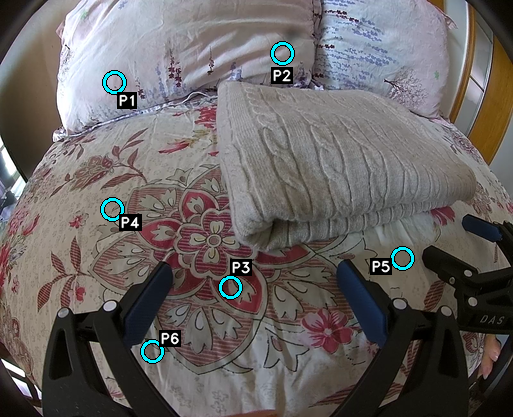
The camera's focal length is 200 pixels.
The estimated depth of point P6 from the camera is 7.5cm.
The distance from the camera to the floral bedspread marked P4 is 14.4cm.
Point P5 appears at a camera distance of 10.7cm.
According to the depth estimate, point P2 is 23.6cm from the camera.
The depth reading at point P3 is 10.4cm.
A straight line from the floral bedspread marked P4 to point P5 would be 23.9cm long.
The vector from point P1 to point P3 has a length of 33.9cm.
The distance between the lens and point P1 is 20.3cm.
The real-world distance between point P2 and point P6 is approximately 37.5cm.
